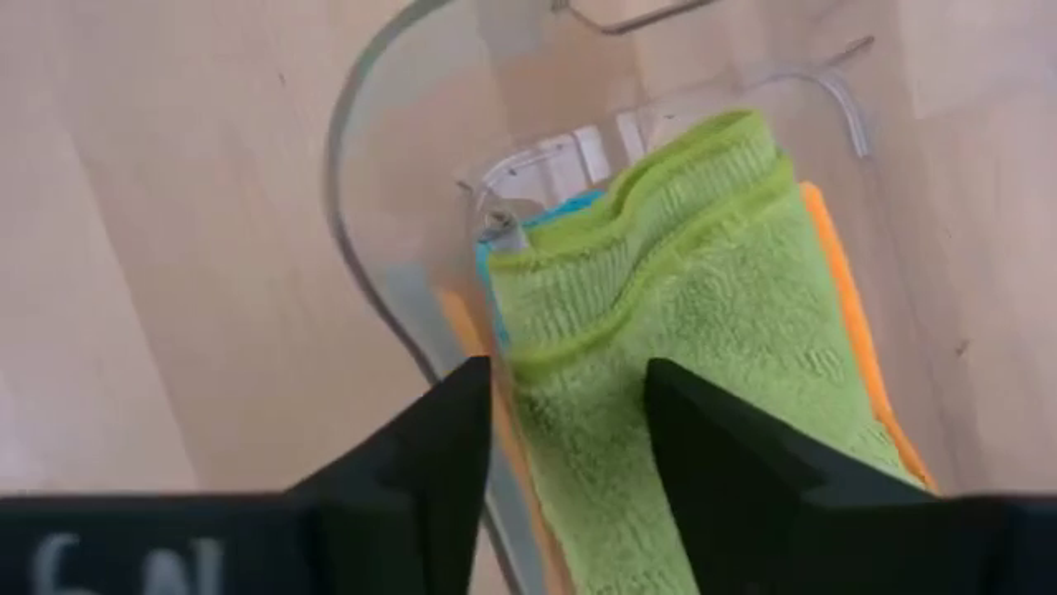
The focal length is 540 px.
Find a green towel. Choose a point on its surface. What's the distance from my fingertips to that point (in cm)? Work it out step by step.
Where the fingertips would meet: pixel (580, 391), depth ≈ 10.9 cm
Green towel: pixel (710, 314), depth ≈ 11.4 cm
Forward = object depth − fingertip depth = 11.4 − 10.9 = 0.5 cm
Right of the fingertips ≈ 2.8 cm
Down from the fingertips ≈ -1.5 cm
Total distance = √(forward² + right² + down²) = √(0.5² + 2.8² + (-1.5)²) = 3.2 cm
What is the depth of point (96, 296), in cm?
18.2
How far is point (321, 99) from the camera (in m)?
0.181
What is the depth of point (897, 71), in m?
0.190
